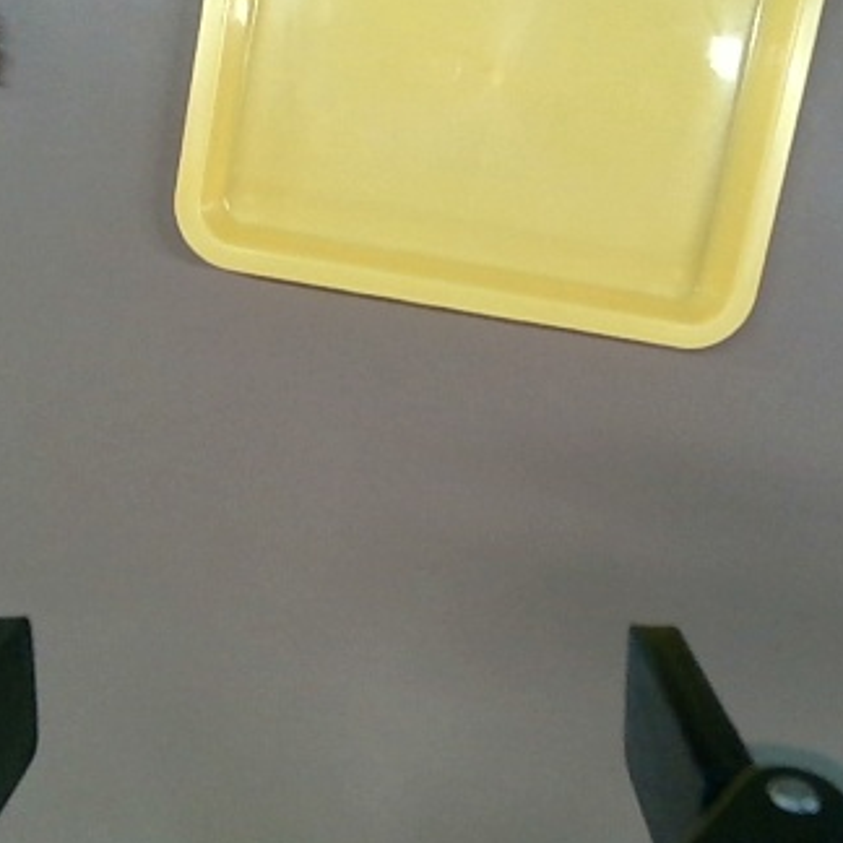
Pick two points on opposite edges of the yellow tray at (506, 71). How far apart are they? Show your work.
Actual span: about 33.4 cm
Opposite edges: (204, 12), (793, 129)
Apparent span = sqrt((793 - 204)^2 + (129 - 12)^2) = 601 px
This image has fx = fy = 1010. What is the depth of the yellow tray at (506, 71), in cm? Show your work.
Depth = focal length * actual span / apparent span = 1010 * 33.4 / 601 = 56.1 cm
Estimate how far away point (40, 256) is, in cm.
58.8
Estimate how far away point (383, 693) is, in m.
0.63
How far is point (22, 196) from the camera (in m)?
0.58
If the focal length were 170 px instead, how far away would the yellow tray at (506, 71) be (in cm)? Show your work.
Depth = focal length * actual span / apparent span = 170 * 33.4 / 601 = 9.4 cm
